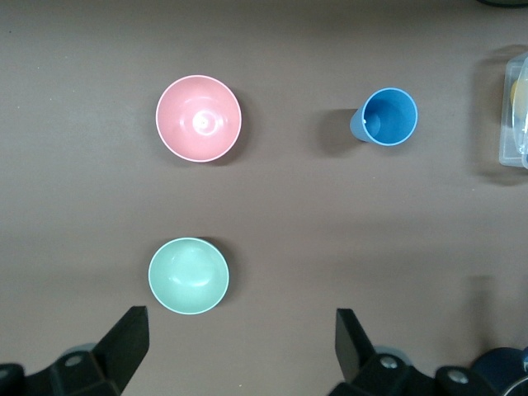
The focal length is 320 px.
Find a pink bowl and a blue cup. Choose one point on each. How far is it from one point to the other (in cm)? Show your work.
Pink bowl: pixel (199, 115), depth ≈ 54.4 cm
Blue cup: pixel (385, 121), depth ≈ 54.5 cm
Offset across the image ≈ 31.9 cm
Depth offset = 54.5 − 54.4 = 0.1 cm
Total distance = √(offset across the image² + depth offset²) = √(31.9² + 0.1²) = 31.9 cm
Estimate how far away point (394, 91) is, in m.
0.461
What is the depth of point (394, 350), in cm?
61.9
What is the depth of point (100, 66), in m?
0.539
